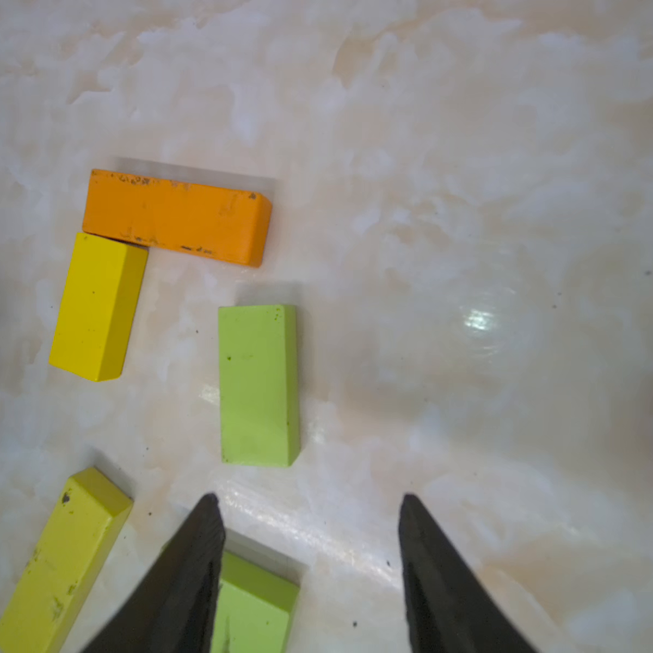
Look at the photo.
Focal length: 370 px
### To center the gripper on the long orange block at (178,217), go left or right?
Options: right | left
left

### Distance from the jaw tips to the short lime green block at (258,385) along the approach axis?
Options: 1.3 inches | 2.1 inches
2.1 inches

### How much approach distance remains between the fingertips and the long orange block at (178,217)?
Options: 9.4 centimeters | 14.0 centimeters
9.4 centimeters

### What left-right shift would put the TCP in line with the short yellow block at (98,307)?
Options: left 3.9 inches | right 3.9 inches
left 3.9 inches

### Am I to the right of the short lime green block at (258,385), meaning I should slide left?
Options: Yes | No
Yes

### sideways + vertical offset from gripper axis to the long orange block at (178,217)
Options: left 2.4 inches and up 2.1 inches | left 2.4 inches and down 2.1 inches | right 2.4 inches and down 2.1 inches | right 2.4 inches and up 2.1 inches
left 2.4 inches and up 2.1 inches

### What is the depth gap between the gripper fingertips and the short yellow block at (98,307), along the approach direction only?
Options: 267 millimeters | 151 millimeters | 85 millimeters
85 millimeters

